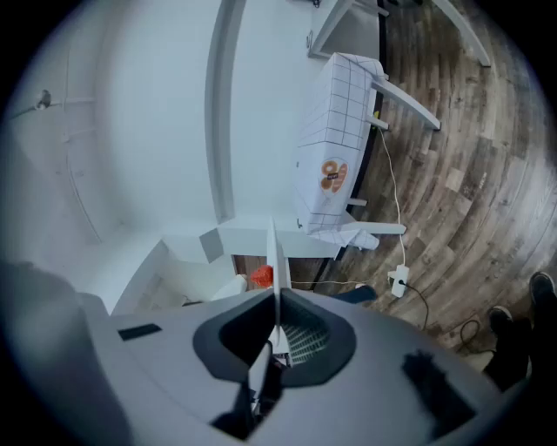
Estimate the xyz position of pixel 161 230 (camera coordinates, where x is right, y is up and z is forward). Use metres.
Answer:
(-1.232, -0.091, 1.096)

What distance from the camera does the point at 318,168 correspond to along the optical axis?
46.3 cm

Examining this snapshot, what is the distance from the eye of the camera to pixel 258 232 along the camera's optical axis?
4.140 feet

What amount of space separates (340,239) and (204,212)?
3.801ft

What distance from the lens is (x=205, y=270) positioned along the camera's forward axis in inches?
67.66

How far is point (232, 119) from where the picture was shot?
0.845 meters

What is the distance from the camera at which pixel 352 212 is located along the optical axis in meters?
1.288

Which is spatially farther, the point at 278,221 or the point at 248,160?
the point at 278,221

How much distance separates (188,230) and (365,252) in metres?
1.688

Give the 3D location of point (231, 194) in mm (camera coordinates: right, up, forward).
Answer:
(-457, 258, 1202)

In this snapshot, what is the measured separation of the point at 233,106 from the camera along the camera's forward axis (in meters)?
0.787

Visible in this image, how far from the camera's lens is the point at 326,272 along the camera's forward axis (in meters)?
1.801

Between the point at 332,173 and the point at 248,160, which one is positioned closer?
the point at 332,173

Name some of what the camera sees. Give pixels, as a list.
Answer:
- plate (272,257)

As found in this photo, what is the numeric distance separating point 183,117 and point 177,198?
70.5cm

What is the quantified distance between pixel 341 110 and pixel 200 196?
1.168 m

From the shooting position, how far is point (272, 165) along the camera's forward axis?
3.493 ft

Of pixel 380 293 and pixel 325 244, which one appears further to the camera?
pixel 325 244
